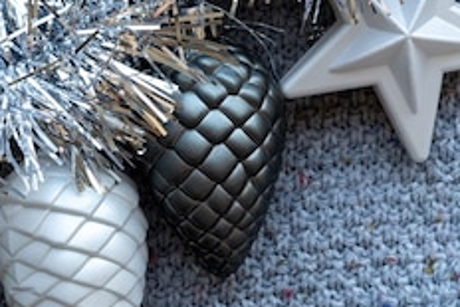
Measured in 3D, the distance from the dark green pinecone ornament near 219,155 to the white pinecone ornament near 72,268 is 49 mm.
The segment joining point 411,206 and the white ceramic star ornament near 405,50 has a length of 48 mm.
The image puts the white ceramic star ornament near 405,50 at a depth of 575 mm.
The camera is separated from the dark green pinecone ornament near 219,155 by 556 mm.
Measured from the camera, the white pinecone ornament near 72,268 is 554 mm away.
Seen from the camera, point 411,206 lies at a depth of 599 mm.
